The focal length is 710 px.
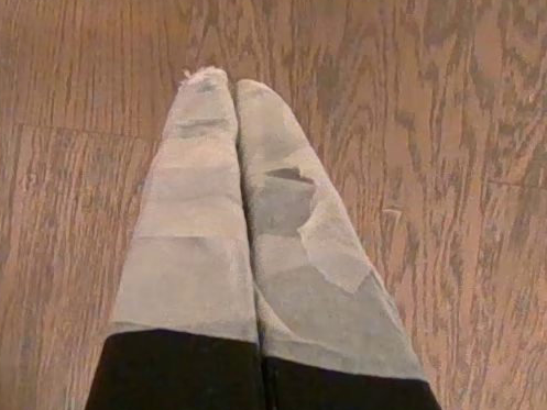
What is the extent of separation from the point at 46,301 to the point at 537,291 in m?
0.404

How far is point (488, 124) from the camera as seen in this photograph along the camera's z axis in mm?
612

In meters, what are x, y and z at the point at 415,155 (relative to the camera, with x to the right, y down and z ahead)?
(0.113, -0.041, 0.604)

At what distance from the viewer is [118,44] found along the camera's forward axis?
21.67 inches

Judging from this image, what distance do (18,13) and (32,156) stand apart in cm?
11.5

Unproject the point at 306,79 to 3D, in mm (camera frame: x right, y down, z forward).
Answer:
(25, -102, 580)

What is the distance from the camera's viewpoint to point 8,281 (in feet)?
1.823

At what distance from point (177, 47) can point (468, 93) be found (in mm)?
241

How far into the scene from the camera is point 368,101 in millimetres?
592

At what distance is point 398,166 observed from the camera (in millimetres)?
602

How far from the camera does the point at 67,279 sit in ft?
1.850

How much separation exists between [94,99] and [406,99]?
25.4 centimetres

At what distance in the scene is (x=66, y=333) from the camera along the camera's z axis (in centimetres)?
56.9

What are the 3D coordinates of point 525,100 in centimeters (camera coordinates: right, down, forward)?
(20.3, -8.7, 61.5)

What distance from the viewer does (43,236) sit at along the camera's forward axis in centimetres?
55.7

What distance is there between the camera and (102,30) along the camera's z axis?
1.794 feet

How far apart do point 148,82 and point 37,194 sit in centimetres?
12.6
